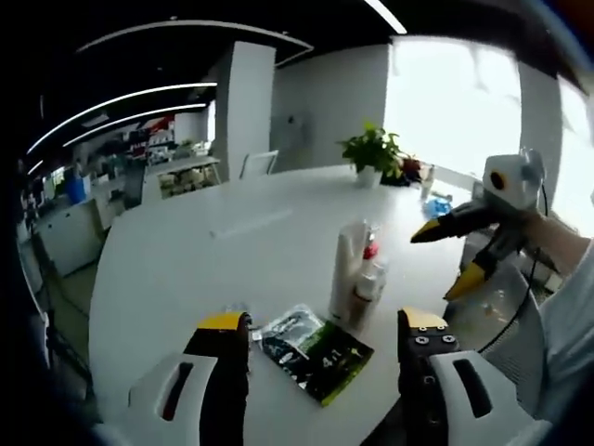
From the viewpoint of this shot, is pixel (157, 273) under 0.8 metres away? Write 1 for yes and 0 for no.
1

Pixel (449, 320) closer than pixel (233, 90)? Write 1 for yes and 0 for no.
1

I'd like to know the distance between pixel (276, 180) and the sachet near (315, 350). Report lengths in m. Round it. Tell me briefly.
I'd say 1.02 metres.

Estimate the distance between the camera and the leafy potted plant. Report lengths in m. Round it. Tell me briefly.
0.98 metres.

